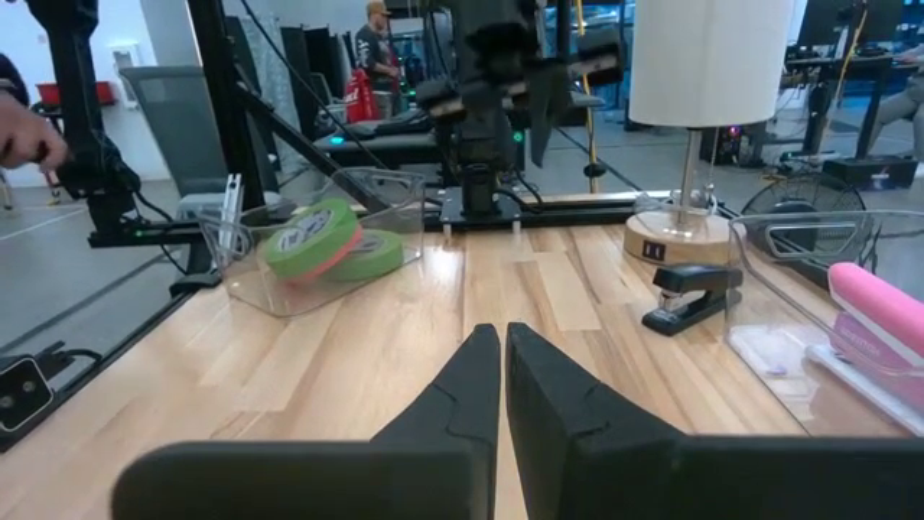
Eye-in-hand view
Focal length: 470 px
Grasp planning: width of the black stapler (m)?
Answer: 0.06 m
